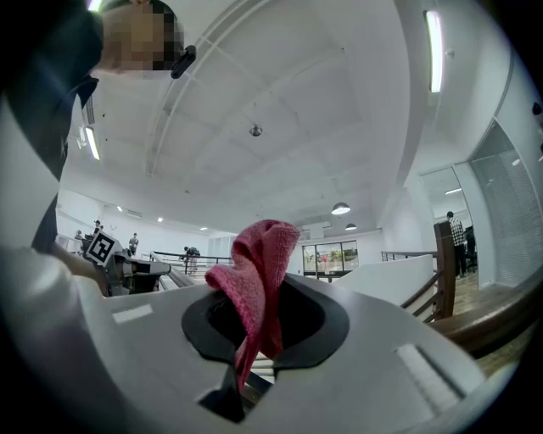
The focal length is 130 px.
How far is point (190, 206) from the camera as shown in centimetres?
414.1

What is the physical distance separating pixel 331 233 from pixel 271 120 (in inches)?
244.54

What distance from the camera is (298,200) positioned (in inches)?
198.01

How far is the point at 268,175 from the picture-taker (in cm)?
382.4

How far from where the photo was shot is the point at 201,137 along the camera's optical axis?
2.463 meters

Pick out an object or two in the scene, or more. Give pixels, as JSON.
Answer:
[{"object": "rail", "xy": [496, 318]}, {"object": "cloth", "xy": [258, 280]}]

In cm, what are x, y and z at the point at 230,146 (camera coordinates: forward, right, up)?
(278.9, -98.1, 154.1)

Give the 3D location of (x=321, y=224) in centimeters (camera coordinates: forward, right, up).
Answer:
(591.4, 239.9, -65.6)

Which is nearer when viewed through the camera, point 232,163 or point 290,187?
point 232,163

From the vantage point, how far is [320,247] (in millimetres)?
7060

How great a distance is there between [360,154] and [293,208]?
3.475 metres

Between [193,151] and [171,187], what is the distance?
70.38 inches

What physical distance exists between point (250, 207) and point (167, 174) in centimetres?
346.4

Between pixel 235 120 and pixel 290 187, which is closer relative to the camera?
pixel 235 120

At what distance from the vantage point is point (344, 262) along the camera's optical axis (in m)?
5.975

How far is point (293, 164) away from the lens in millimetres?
3364

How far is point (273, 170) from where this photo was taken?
142.69 inches

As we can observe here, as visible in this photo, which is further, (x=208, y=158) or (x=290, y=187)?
(x=290, y=187)
